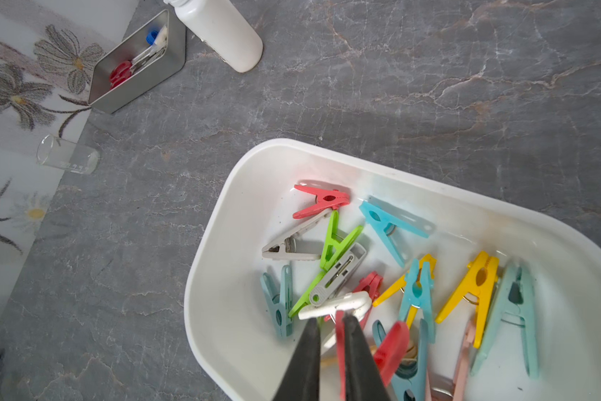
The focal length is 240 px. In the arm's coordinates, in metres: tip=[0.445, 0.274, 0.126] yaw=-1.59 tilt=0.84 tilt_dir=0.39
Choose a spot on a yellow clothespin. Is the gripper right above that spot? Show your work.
Yellow clothespin: at (478, 281)
Going straight down, the gripper lands at: (381, 305)
Offset right in the image ≈ 0.065 m
Offset up in the image ≈ 0.016 m
Image right, in the arm's axes = (cos(yaw), sin(yaw)) = (cos(-1.59), sin(-1.59)) = (-0.019, -1.000)
Image up, in the arm's axes = (-sin(yaw), cos(yaw)) = (1.000, -0.019)
Move = offset right × image right + offset up × image up = 0.065 × (-0.019, -1.000) + 0.016 × (1.000, -0.019) = (0.015, -0.065) m
New position = tip + move = (0.445, 0.274) + (0.015, -0.065) = (0.460, 0.209) m
Length of the move = √(0.015² + (-0.065)²) = 0.067 m
Lined up (within 0.02 m)? 0.067 ≥ 0.02, so no
